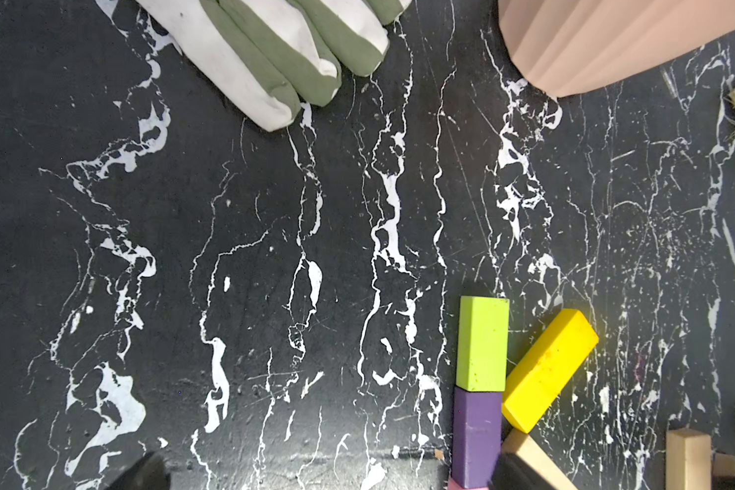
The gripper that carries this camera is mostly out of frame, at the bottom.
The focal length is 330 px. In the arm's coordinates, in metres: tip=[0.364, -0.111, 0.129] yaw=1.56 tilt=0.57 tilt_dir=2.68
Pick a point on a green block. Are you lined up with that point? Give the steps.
Green block: pixel (485, 312)
Going straight down, the gripper lands at: (286, 378)
Offset right in the picture ≈ 0.135 m
Offset up in the picture ≈ 0.037 m
Picture right, in the arm's axes = (cos(yaw), sin(yaw)) = (cos(1.56), sin(1.56)) = (0.011, 1.000)
Picture up, in the arm's axes = (-sin(yaw), cos(yaw)) = (-1.000, 0.011)
Move = offset right * picture right + offset up * picture up = 0.135 * (0.011, 1.000) + 0.037 * (-1.000, 0.011) = (-0.036, 0.135) m
New position = tip + move = (0.364, -0.111) + (-0.036, 0.135) = (0.328, 0.024) m
Length of the move = sqrt((-0.036)^2 + 0.135^2) = 0.140 m
Lined up (within 0.02 m)? 0.140 >= 0.02, so no
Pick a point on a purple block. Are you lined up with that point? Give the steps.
Purple block: pixel (475, 444)
Going straight down, the gripper lands at: (286, 378)
Offset right in the picture ≈ 0.127 m
Offset up in the picture ≈ -0.047 m
Picture right, in the arm's axes = (cos(yaw), sin(yaw)) = (cos(1.56), sin(1.56)) = (0.011, 1.000)
Picture up, in the arm's axes = (-sin(yaw), cos(yaw)) = (-1.000, 0.011)
Move = offset right * picture right + offset up * picture up = 0.127 * (0.011, 1.000) + (-0.047) * (-1.000, 0.011) = (0.048, 0.126) m
New position = tip + move = (0.364, -0.111) + (0.048, 0.126) = (0.412, 0.015) m
Length of the move = sqrt(0.048^2 + 0.126^2) = 0.135 m
Lined up (within 0.02 m)? 0.135 >= 0.02, so no
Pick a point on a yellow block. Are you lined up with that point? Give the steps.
Yellow block: pixel (555, 358)
Going straight down, the gripper lands at: (286, 378)
Offset right in the picture ≈ 0.193 m
Offset up in the picture ≈ 0.006 m
Picture right, in the arm's axes = (cos(yaw), sin(yaw)) = (cos(1.56), sin(1.56)) = (0.011, 1.000)
Picture up, in the arm's axes = (-sin(yaw), cos(yaw)) = (-1.000, 0.011)
Move = offset right * picture right + offset up * picture up = 0.193 * (0.011, 1.000) + 0.006 * (-1.000, 0.011) = (-0.004, 0.193) m
New position = tip + move = (0.364, -0.111) + (-0.004, 0.193) = (0.360, 0.082) m
Length of the move = sqrt((-0.004)^2 + 0.193^2) = 0.193 m
Lined up (within 0.02 m)? 0.193 >= 0.02, so no
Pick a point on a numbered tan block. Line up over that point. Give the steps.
Numbered tan block: pixel (687, 442)
Going straight down, the gripper lands at: (286, 378)
Offset right in the picture ≈ 0.326 m
Offset up in the picture ≈ -0.065 m
Picture right, in the arm's axes = (cos(yaw), sin(yaw)) = (cos(1.56), sin(1.56)) = (0.011, 1.000)
Picture up, in the arm's axes = (-sin(yaw), cos(yaw)) = (-1.000, 0.011)
Move = offset right * picture right + offset up * picture up = 0.326 * (0.011, 1.000) + (-0.065) * (-1.000, 0.011) = (0.069, 0.325) m
New position = tip + move = (0.364, -0.111) + (0.069, 0.325) = (0.433, 0.214) m
Length of the move = sqrt(0.069^2 + 0.325^2) = 0.332 m
Already lined up (within 0.02 m)? 0.332 >= 0.02, so no
